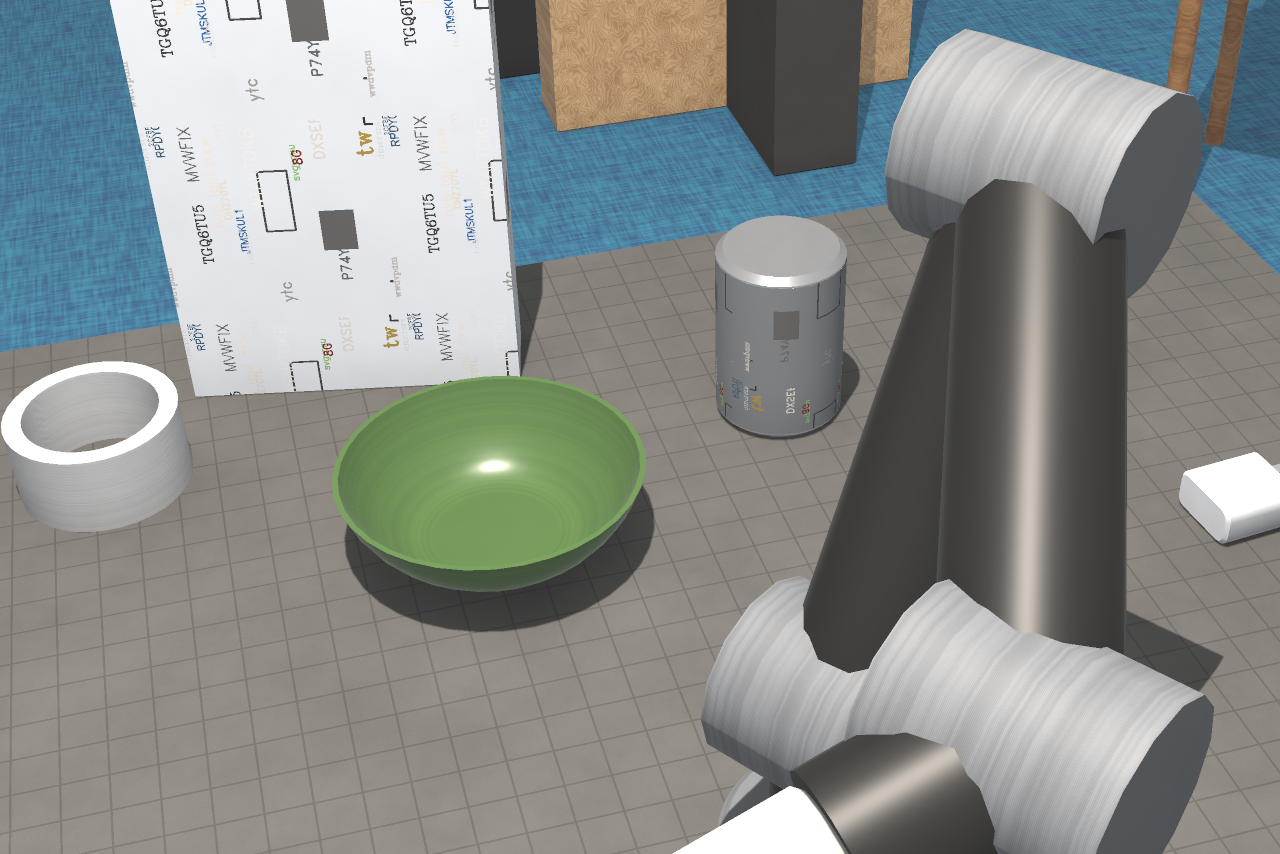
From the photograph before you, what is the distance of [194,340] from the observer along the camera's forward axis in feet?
3.599

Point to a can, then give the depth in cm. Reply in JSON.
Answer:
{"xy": [779, 324], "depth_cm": 102.1}

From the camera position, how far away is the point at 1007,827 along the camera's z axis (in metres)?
0.558

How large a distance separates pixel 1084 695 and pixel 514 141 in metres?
2.326

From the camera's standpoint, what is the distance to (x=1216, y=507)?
0.978 metres

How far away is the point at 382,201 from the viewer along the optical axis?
1.046 metres

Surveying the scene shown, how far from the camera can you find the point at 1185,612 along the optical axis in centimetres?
94.5

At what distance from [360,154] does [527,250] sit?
152.3 cm

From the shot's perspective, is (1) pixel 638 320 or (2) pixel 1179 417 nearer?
(2) pixel 1179 417

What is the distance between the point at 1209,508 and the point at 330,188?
51.4 cm

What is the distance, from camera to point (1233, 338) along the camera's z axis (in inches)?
44.86

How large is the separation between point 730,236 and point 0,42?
8.042ft

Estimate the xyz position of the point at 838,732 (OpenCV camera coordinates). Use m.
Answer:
(0.076, 0.117, 0.708)

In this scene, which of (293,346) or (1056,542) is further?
(293,346)

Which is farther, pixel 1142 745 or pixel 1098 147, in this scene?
pixel 1098 147

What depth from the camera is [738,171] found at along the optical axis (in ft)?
8.883

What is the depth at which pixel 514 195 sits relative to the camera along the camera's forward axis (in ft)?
8.763

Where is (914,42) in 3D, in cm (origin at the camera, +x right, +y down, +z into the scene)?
(45.3, -63.4, 303.5)
